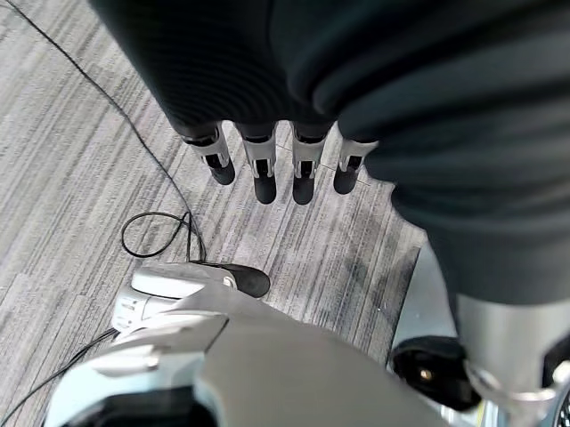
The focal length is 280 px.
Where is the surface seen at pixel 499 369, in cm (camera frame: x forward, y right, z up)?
(8.6, 6.4, -4.3)

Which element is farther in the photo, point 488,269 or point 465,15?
point 488,269

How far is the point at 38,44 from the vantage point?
1.746ft

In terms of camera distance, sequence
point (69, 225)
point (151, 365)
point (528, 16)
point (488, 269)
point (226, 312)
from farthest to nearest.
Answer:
point (69, 225), point (226, 312), point (151, 365), point (488, 269), point (528, 16)

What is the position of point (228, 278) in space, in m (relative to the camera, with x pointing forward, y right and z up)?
(0.372, -0.085, -0.065)

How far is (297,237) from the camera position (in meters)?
0.582

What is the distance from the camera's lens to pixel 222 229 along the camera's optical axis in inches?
22.11

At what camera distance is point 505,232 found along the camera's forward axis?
2.48 inches

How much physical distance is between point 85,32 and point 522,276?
0.784 metres

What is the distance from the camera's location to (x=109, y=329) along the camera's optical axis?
512mm

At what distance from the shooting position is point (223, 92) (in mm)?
79

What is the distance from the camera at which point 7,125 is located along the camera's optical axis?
1.688ft

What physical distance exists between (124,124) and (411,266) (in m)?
0.669

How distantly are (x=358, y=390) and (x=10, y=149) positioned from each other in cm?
72.3

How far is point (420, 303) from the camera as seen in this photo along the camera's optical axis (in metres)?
0.538

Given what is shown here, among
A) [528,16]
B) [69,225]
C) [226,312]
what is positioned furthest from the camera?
[69,225]

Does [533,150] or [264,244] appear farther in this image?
[264,244]

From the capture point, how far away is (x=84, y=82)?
542 millimetres

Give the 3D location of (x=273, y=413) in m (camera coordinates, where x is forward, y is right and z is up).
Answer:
(0.076, -0.005, -0.050)

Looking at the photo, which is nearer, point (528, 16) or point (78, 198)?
point (528, 16)

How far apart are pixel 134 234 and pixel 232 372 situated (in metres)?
0.529

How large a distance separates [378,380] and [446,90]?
0.092 meters

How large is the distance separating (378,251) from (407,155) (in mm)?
569
